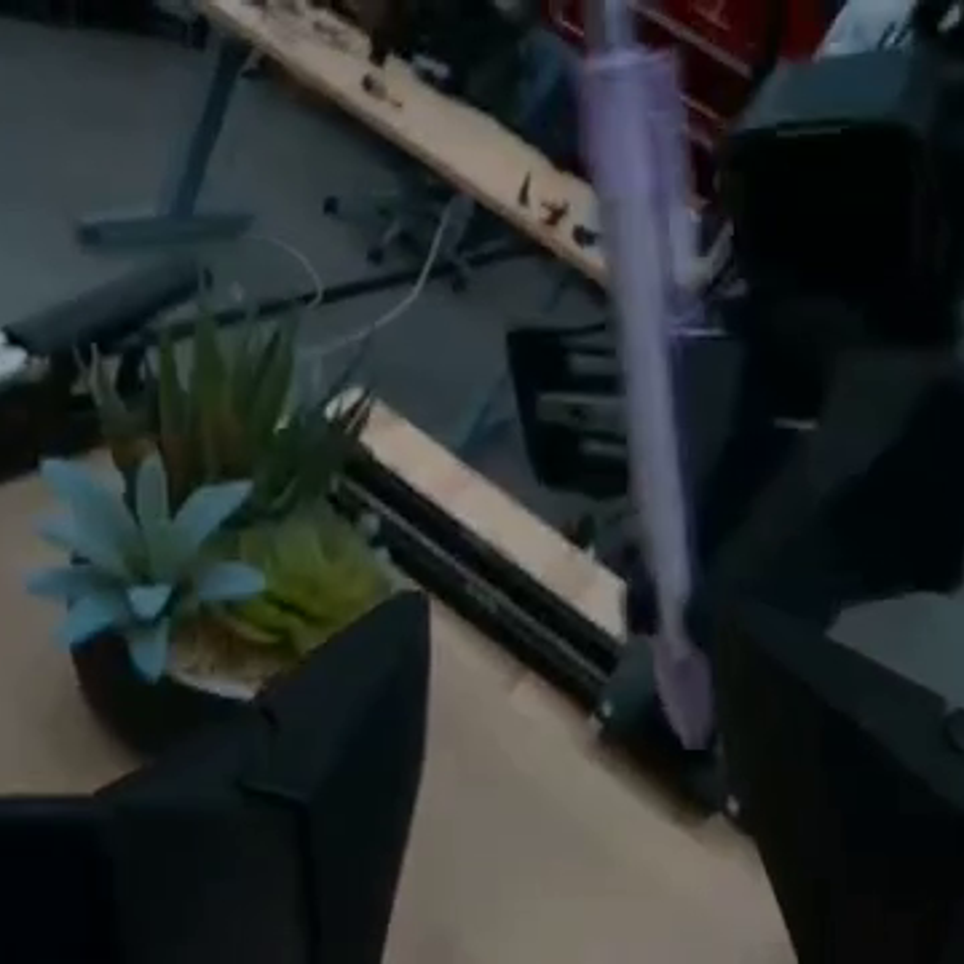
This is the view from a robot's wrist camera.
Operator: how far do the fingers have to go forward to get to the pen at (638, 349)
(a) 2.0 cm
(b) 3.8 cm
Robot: b
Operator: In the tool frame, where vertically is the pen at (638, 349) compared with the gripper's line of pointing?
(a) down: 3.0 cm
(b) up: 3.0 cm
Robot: b
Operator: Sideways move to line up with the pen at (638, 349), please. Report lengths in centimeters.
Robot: right: 1.1 cm
